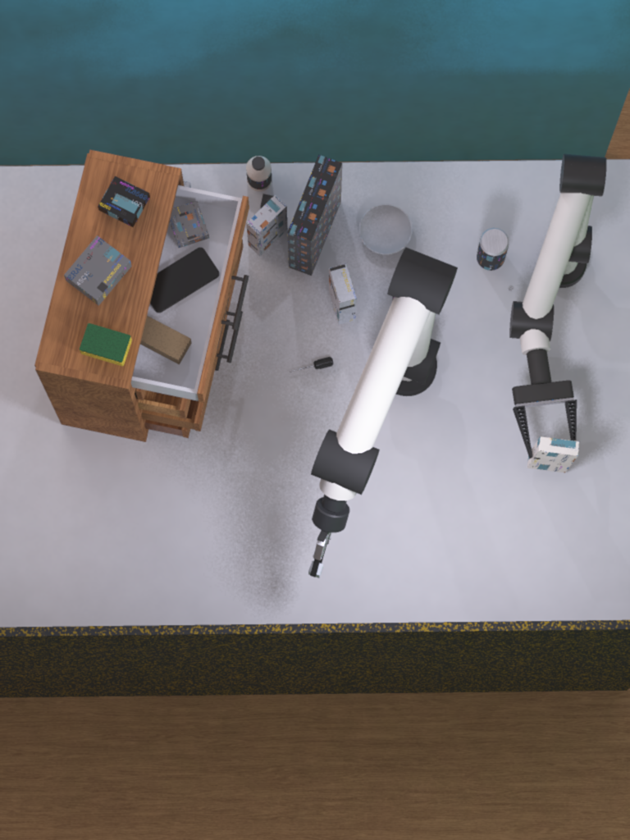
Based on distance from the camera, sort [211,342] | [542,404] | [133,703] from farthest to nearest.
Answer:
[133,703]
[542,404]
[211,342]

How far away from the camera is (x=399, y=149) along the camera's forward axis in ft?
20.394

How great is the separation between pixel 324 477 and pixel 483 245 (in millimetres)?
777

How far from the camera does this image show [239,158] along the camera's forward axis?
6271 millimetres

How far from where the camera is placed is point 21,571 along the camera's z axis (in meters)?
5.090

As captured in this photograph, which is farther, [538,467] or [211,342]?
[538,467]

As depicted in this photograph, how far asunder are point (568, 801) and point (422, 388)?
1361 mm

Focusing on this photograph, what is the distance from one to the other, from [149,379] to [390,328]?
54.1 centimetres

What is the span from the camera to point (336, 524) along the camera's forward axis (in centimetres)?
473.8

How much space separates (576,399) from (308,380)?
609 millimetres

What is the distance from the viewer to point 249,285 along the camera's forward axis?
5.242 m

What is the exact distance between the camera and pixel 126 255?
473.9 cm

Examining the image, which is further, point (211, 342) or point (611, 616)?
point (611, 616)

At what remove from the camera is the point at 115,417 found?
4.974 metres

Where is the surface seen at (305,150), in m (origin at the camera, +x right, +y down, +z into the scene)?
(-0.026, -0.733, 6.214)

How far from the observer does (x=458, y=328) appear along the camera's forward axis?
205.44 inches

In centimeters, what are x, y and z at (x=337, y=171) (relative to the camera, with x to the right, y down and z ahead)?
(5.0, -54.8, 502.6)
